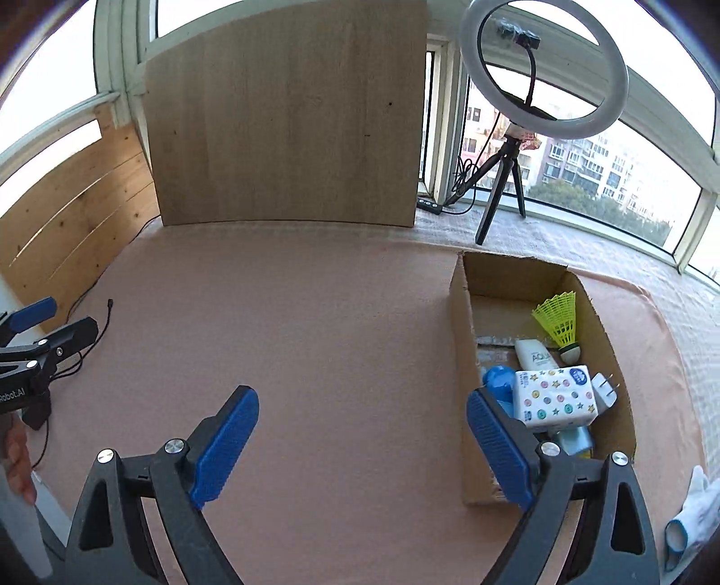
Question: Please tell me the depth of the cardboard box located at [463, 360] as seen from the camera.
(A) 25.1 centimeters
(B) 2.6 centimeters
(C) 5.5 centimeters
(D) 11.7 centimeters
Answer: A

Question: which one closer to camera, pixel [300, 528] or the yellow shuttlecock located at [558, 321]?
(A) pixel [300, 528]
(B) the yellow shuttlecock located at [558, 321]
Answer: A

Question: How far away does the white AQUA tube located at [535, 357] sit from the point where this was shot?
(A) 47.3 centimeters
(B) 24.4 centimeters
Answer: B

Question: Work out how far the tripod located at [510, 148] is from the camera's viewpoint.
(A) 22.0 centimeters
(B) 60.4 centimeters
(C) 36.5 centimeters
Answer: C

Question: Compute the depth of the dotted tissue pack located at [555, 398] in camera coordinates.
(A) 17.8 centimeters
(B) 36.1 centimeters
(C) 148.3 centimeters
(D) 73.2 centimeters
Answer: A

